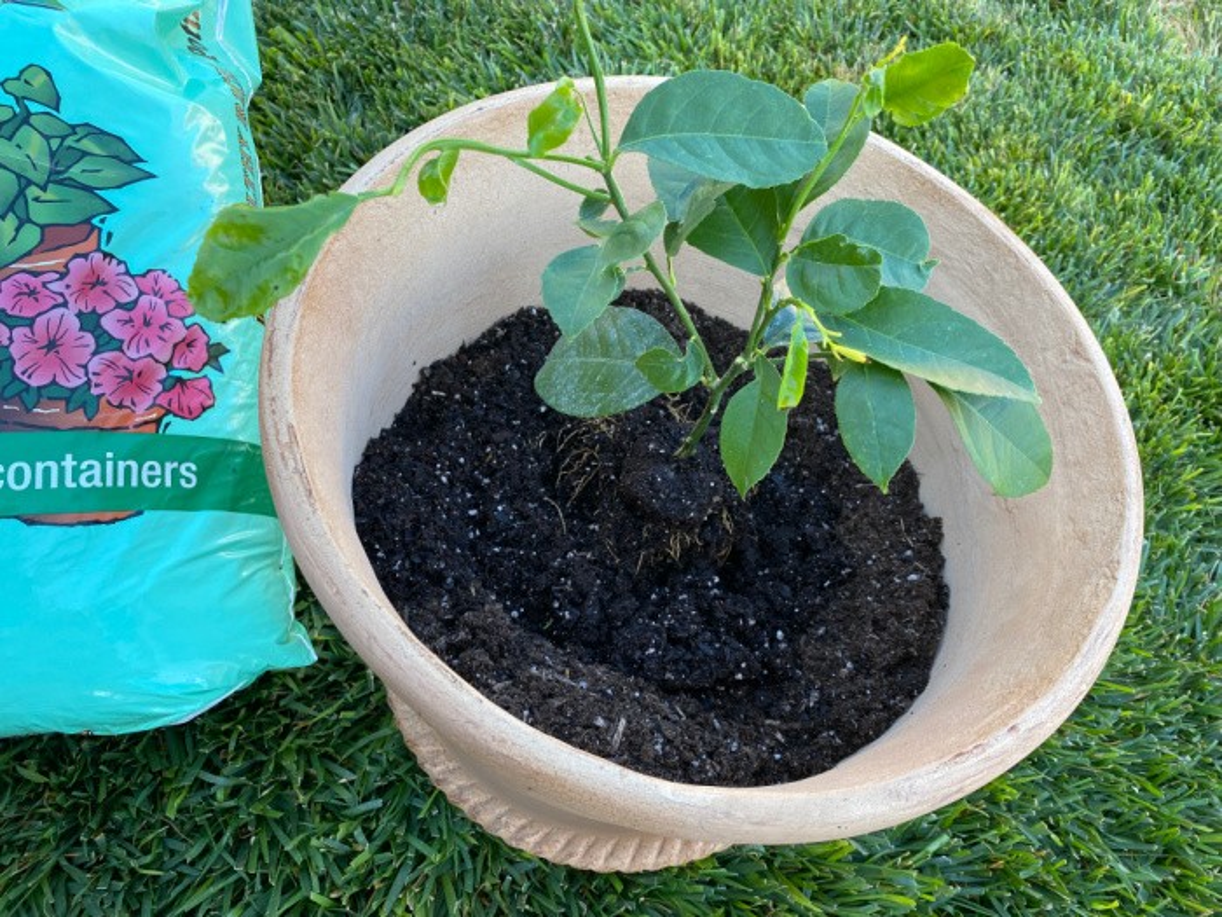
Question: Quick one: the green leaf at (933, 344) or the pot's ridged base at (533, 825), which is farther out from the camera?
Answer: The pot's ridged base

Question: Which is closest to the camera between the large clay planter at (988, 547) and the pot rim at (624, 783)?
Answer: The pot rim

Question: I want to know how far the plant stem at (767, 289) is from the camera.
Answer: 27.7 inches

